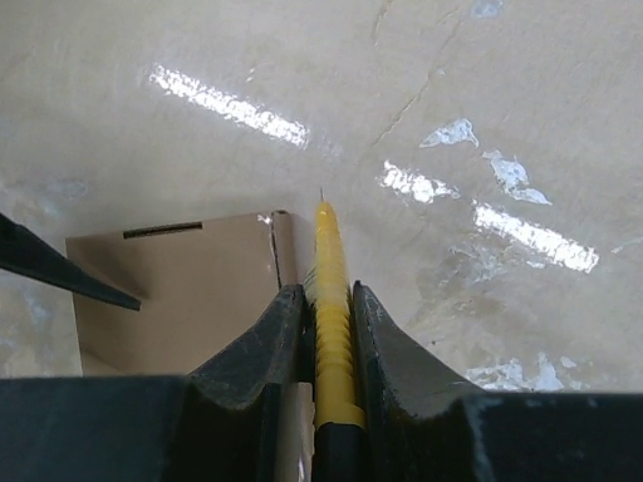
What's the distance to the point at (113,74) from the camera position? Roughly 31.7 cm from the viewpoint.
Depth reading at the point at (116,132)? About 31.9 cm from the camera.
Depth to the point at (319,477), please. Roughly 8.3 cm.
Depth of the point at (261,408) from the viewer? Around 6.2 cm.
